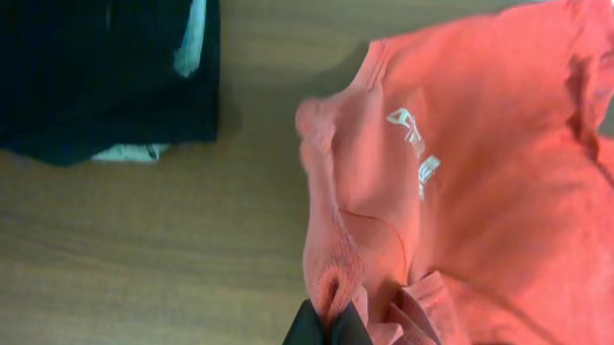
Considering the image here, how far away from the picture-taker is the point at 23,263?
1.425 feet

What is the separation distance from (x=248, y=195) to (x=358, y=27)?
10.62 inches

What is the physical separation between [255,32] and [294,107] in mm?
126

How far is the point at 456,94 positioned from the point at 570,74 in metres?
0.15

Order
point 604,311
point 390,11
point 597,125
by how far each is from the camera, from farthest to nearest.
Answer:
point 390,11
point 597,125
point 604,311

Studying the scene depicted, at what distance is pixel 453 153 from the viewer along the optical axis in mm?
443

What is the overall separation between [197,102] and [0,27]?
0.841ft

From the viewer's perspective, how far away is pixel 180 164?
46.3 centimetres

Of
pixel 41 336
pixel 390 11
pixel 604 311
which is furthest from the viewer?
pixel 390 11

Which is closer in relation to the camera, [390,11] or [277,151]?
[277,151]

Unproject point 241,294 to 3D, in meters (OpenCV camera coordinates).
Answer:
(-0.069, 0.130, 0.407)

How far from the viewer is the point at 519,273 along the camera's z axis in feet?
1.28

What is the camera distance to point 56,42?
470 mm

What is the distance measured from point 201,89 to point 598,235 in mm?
481

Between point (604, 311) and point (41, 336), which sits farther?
point (41, 336)

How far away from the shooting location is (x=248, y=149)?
464mm

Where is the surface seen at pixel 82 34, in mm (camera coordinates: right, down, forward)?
(-265, -163, 470)

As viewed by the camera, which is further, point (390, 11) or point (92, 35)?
point (390, 11)

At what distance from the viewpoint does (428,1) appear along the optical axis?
519mm

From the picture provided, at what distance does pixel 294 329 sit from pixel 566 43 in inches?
22.06

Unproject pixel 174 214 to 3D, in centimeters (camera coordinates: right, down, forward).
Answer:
(-15.0, 4.8, 44.2)

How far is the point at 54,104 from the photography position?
451mm

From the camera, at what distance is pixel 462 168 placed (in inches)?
17.16
